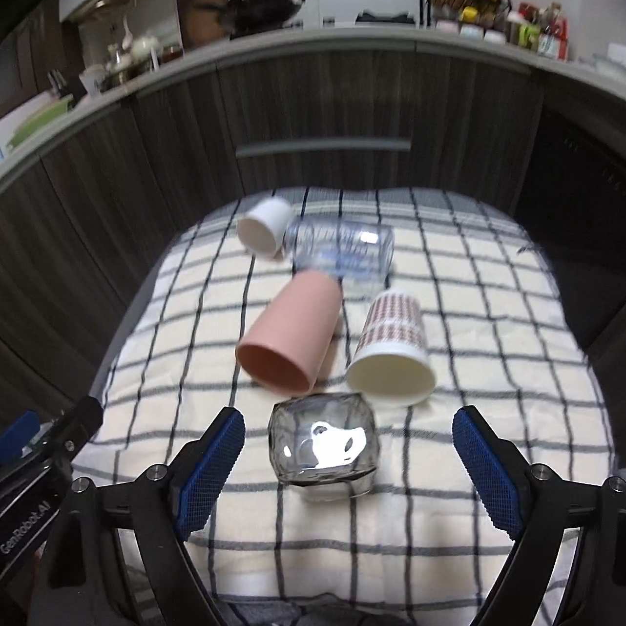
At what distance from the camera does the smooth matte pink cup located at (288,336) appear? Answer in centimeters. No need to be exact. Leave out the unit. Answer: 23
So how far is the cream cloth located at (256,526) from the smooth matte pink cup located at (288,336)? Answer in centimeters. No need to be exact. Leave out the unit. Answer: 16
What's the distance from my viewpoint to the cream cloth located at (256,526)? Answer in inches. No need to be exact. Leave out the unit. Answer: 8
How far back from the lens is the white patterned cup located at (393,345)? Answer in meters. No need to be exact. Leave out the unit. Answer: 0.22
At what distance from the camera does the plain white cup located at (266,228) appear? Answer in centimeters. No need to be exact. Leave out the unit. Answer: 35
